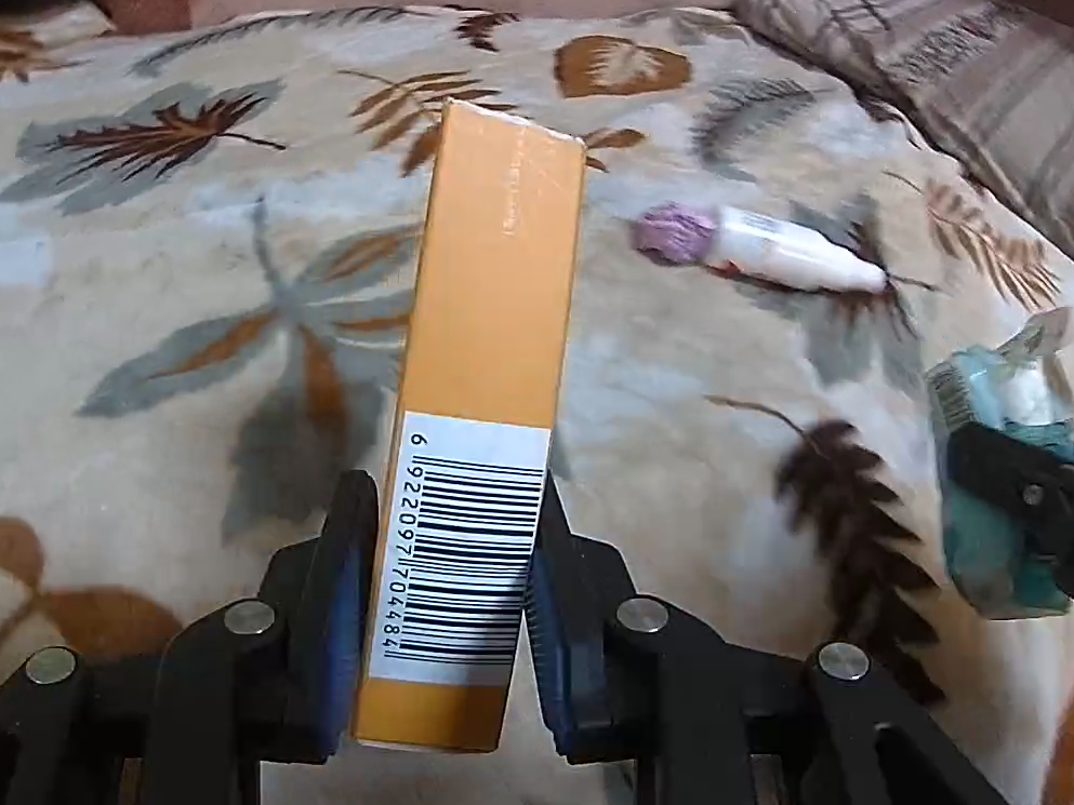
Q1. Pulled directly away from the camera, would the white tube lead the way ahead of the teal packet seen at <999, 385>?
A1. yes

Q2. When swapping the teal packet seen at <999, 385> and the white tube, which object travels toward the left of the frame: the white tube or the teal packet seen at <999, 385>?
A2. the teal packet

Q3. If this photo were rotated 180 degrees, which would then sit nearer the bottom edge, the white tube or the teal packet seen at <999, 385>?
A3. the white tube

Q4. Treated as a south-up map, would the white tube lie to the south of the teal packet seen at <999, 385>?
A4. yes

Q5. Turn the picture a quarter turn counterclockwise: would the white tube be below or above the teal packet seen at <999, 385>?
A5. below

